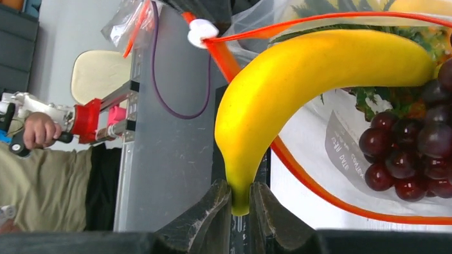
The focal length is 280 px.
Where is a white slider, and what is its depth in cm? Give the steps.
Position in the image: (202, 31)
Endpoints: (191, 43), (210, 22)
Span in pixels = sqrt((210 - 191)^2 + (43 - 22)^2) = 28 px
Physical span: about 1.7 cm
Depth = focal length * physical span / span in pixels = 280 * 1.7 / 28 = 17.0 cm
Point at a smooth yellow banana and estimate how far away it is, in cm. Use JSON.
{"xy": [326, 60], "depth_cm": 13.1}
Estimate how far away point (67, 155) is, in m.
1.06
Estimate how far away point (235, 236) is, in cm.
45.4
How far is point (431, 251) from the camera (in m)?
0.03
